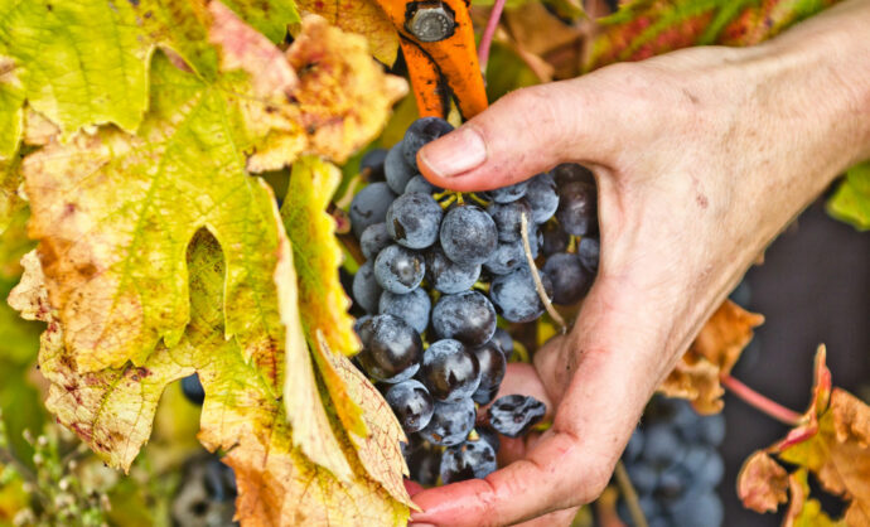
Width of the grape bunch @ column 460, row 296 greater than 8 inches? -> No.
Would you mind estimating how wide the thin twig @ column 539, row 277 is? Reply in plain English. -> Around 0.1 inches across.
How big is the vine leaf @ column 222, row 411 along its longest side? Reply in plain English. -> 5.8 inches.
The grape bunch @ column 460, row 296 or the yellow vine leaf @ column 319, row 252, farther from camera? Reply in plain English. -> The more distant is the grape bunch.
